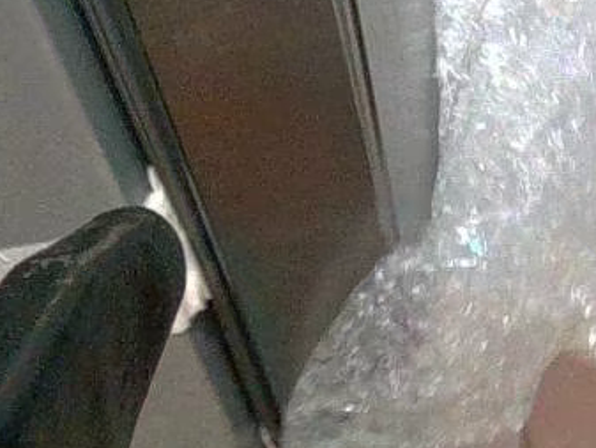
Q1. which is nearer, the surface at [305, 69] or the surface at [214, 259]
A1. It's the surface at [305, 69].

Q2. which is nearer, the surface at [62, 266] or the surface at [260, 225]
A2. It's the surface at [62, 266].

Q3. which is nearer, the surface at [451, 211] or the surface at [211, 78]
A3. It's the surface at [211, 78].

Q4. I want to know how far the surface at [138, 131] is from the camera. A rough figure will do.
A4. Looks like 179 mm.

Q5. Say how far the surface at [214, 259] is from the surface at [138, 131]. A rough figure will do.
A5. Straight line: 42 mm.

